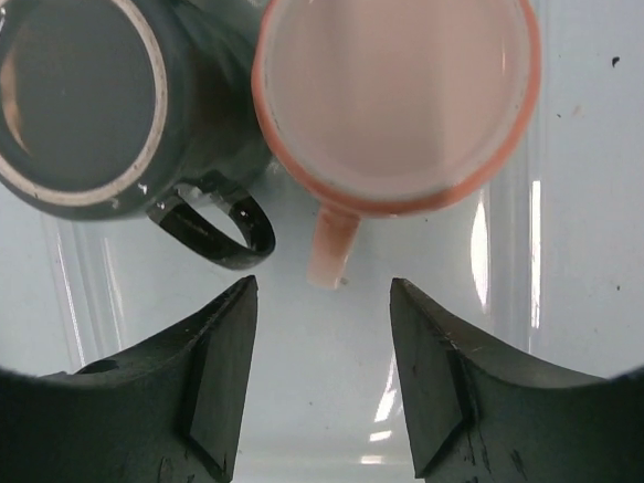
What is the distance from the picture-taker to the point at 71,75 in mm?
133

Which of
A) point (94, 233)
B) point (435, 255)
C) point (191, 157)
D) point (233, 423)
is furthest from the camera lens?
point (94, 233)

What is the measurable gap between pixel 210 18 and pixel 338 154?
9.3 cm

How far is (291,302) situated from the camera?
230 millimetres

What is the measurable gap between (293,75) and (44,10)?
80 mm

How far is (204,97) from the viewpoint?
13.8 centimetres

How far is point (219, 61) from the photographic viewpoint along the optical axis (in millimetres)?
148

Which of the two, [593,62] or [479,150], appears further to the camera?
[593,62]

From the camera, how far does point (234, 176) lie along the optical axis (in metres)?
0.186

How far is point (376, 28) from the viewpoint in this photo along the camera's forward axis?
0.115 m

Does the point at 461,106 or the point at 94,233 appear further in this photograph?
the point at 94,233

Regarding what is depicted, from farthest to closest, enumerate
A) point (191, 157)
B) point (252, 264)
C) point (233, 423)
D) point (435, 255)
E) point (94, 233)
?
point (94, 233)
point (435, 255)
point (252, 264)
point (191, 157)
point (233, 423)

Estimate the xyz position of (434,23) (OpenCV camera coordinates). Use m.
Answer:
(0.030, -0.057, 0.112)

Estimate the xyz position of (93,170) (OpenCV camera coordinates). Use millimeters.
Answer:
(-72, -22, 137)

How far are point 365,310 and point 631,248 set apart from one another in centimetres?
12.9

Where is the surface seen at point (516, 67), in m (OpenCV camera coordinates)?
(0.051, -0.045, 0.111)

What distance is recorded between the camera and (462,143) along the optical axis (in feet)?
0.383

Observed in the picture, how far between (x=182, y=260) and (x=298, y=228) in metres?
0.067

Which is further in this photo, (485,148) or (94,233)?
(94,233)

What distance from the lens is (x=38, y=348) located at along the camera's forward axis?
10.32 inches

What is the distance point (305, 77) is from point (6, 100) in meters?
0.099

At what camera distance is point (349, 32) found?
0.116 metres

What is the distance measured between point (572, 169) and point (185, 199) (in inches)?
6.68
